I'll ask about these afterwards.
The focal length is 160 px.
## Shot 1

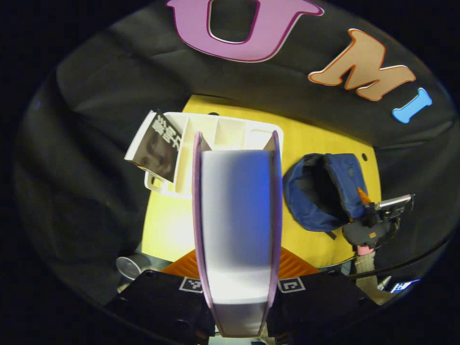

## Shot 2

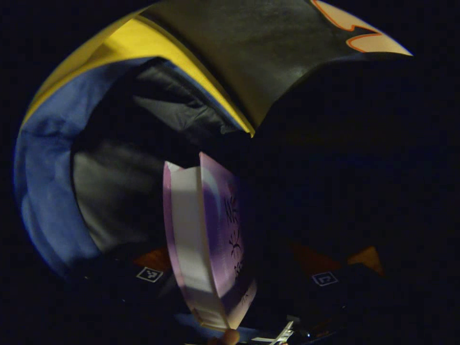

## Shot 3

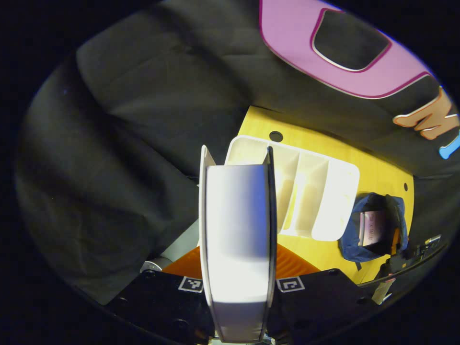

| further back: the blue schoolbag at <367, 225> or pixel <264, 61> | blue schoolbag at <367, 225> |
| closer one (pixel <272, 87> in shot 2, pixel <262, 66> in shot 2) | pixel <262, 66> in shot 2 |
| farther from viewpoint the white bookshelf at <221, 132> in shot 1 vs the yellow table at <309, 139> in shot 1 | yellow table |
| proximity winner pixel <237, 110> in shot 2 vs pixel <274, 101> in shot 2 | pixel <274, 101> in shot 2 |
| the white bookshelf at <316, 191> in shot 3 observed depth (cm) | 37.2 |
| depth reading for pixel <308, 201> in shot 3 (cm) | 41.9 |
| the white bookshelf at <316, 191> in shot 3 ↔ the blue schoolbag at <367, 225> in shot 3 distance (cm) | 32.8 |
